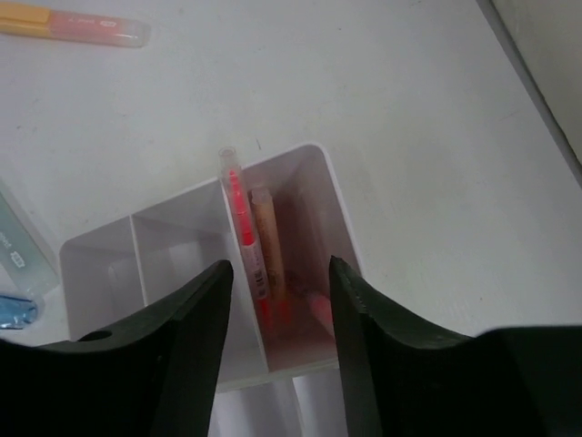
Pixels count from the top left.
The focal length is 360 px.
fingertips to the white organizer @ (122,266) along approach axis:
6 centimetres
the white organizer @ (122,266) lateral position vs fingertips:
Left 12 centimetres
